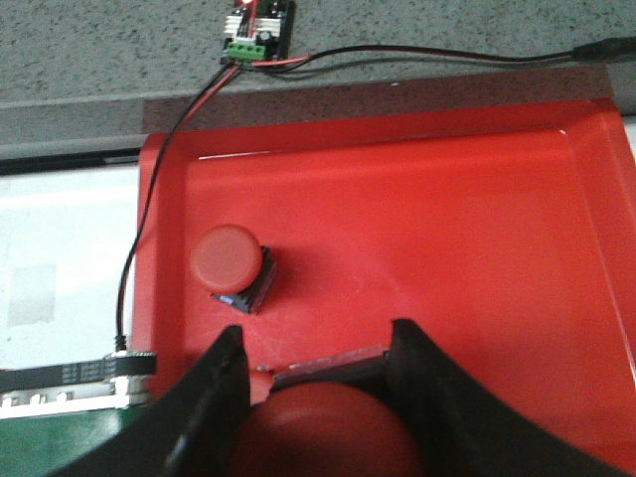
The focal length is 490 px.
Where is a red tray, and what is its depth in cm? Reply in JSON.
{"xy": [480, 224], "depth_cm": 34.0}
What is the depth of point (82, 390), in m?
0.249
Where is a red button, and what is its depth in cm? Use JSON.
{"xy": [226, 260], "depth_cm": 25.9}
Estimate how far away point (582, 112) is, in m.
0.338
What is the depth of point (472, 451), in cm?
6.4
